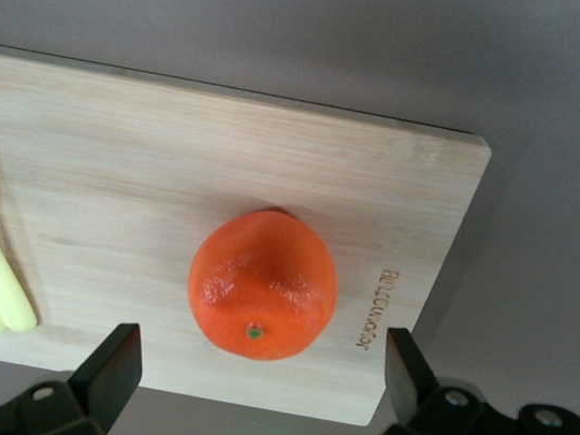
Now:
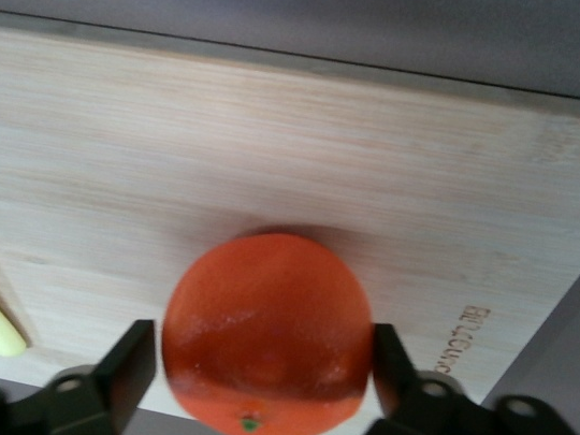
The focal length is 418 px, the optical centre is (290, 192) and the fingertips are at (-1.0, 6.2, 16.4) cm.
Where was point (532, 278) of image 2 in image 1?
[423, 246]
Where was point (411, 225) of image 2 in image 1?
[343, 207]
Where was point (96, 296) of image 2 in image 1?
[107, 273]
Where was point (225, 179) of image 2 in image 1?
[219, 175]
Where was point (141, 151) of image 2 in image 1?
[162, 154]
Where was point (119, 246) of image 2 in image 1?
[134, 227]
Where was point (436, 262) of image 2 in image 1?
[360, 235]
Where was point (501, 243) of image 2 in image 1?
[400, 220]
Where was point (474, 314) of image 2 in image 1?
[388, 276]
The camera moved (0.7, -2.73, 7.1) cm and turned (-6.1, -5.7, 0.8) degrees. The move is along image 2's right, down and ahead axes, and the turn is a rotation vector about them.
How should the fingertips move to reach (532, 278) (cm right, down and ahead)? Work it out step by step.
Same point in image 1: (423, 246)
Lens distortion: small
Without the rotation = (423, 246) rotated by (6.1, 5.7, -0.8) degrees = (470, 200)
Shift in y = 200 − 278 = -78 px
Pixels from centre = 200 − 192 = 8 px
Depth = (focal length × move down − pixels from centre × move ahead) / shift = (418 × (-2.73) − 8 × 7.1) / (-78) = (-1141.14 − 56.8) / (-78) = -1197.94 / (-78) = 15.4 cm
Right of the camera = (x − centre x) × depth / focal length = (532 − 290) × 15.4 / 418 = 8.9 cm
Down from the camera = (y − centre y) × depth / focal length = (278 − 192) × 15.4 / 418 = 3.2 cm
From the fingertips = (right, down, depth) − fingertips = (8.9, 3.2, 15.4) − (-1.0, 6.2, 16.4) = (9.9, -3.0, -1.0) cm
Between the fingers? no
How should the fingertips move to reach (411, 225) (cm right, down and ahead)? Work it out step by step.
Same point in image 1: (343, 207)
Lens distortion: small
Without the rotation = (343, 207) rotated by (6.1, 5.7, -0.8) degrees = (386, 161)
Shift in y = 161 − 225 = -64 px
Pixels from centre = 161 − 192 = -31 px
Depth = (focal length × move down − pixels from centre × move ahead) / shift = (418 × (-2.73) − (-31) × 7.1) / (-64) = (-1141.14 − (-220.1)) / (-64) = -921.04 / (-64) = 14.4 cm
Right of the camera = (x − centre x) × depth / focal length = (411 − 290) × 14.4 / 418 = 4.2 cm
Down from the camera = (y − centre y) × depth / focal length = (225 − 192) × 14.4 / 418 = 1.1 cm
From the fingertips = (right, down, depth) − fingertips = (4.2, 1.1, 14.4) − (-1.0, 6.2, 16.4) = (5.2, -5.1, -2.0) cm
Between the fingers? no
